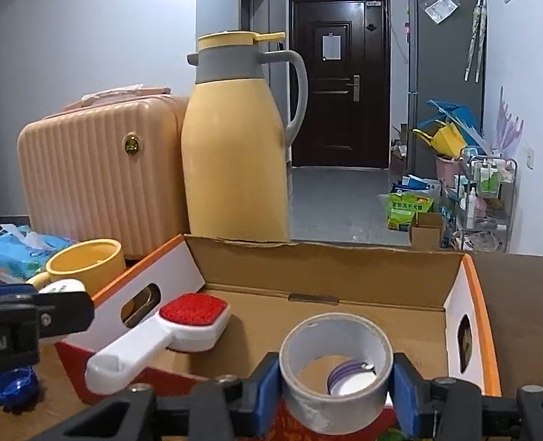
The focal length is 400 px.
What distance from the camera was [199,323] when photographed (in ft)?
1.01

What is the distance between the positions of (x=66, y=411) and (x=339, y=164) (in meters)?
4.51

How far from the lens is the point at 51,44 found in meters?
2.93

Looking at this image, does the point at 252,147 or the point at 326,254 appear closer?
the point at 326,254

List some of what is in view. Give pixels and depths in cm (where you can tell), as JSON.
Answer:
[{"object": "blue cap", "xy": [15, 386], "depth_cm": 30.0}, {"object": "grey tape roll", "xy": [335, 409], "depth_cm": 11.3}, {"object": "box", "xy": [324, 251], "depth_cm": 42.7}, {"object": "brush", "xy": [172, 325], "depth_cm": 29.8}, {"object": "disc", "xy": [63, 287]}]

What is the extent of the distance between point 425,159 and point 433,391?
296.3cm

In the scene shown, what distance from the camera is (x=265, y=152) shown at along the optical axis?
1.636 feet

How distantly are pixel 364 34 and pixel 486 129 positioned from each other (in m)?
2.27

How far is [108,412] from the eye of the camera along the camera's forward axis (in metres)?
0.08

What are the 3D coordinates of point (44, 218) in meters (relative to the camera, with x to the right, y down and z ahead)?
(-0.380, -0.015, 0.594)

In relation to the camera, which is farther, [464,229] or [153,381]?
[464,229]

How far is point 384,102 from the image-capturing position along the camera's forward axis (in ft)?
13.90

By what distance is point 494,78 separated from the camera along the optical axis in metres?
2.20

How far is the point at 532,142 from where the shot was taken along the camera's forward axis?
4.887 ft

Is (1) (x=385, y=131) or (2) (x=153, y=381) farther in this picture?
(1) (x=385, y=131)

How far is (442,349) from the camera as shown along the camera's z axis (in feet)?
1.10

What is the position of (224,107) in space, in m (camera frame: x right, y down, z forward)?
(-0.060, -0.138, 0.480)

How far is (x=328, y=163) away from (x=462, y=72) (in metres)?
2.29
